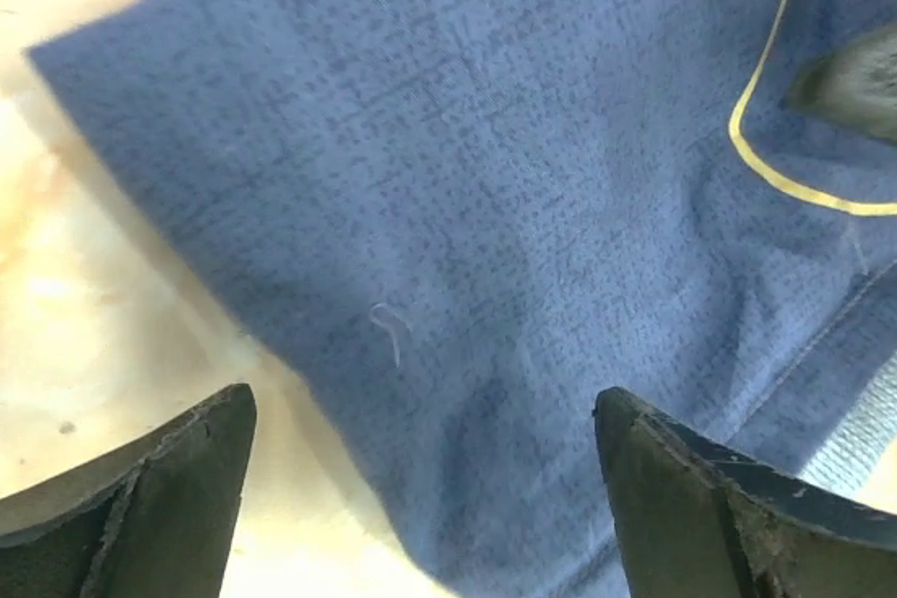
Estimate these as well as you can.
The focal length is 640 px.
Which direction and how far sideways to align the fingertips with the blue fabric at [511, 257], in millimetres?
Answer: 20 mm right
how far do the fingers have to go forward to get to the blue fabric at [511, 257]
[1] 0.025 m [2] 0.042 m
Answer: 1
